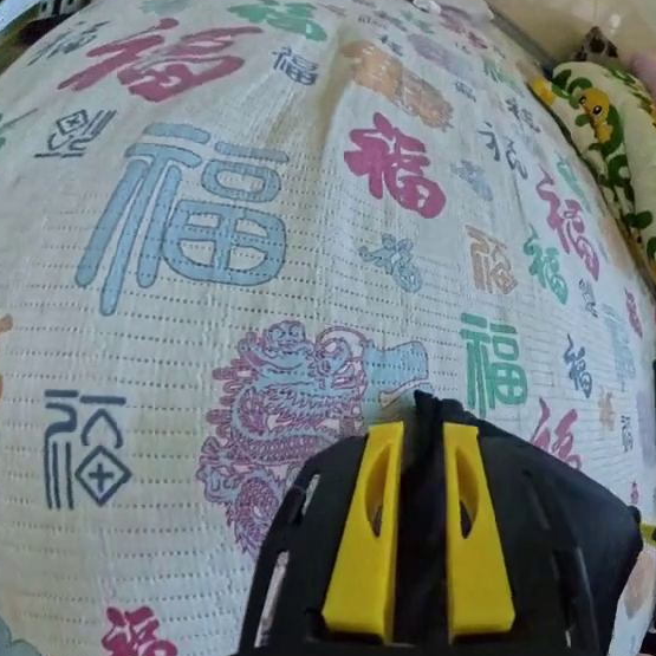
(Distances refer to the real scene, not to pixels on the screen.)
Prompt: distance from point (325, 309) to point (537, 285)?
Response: 28.3 centimetres

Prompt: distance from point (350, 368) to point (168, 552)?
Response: 16.5 centimetres

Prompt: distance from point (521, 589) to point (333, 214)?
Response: 27.4 centimetres

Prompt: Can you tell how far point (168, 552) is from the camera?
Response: 15.1 centimetres

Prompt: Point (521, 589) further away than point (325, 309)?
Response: no

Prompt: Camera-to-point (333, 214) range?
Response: 27.4 centimetres

